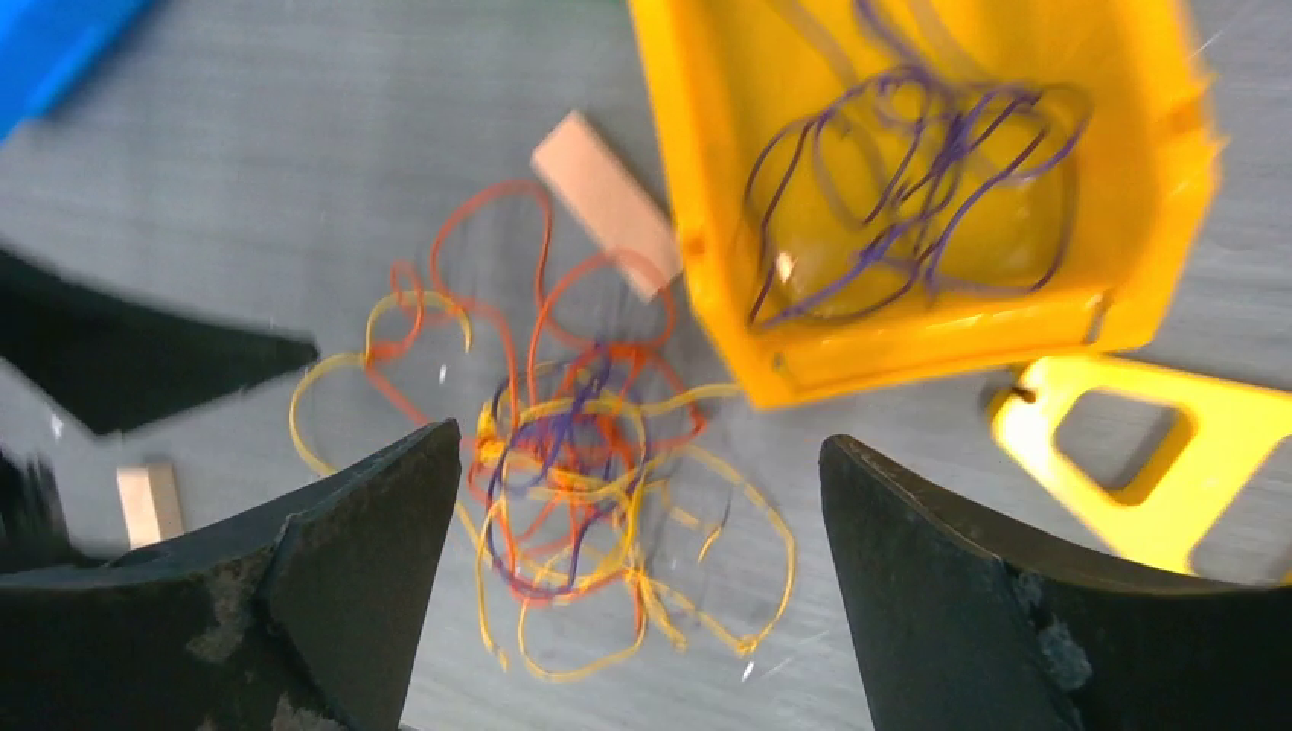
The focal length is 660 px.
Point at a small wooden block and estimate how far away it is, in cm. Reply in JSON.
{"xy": [576, 163], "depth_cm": 25.6}
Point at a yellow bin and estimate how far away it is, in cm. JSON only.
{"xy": [742, 75], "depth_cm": 24.1}
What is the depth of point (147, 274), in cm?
35.3
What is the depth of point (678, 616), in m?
0.282
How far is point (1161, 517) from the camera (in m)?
0.208
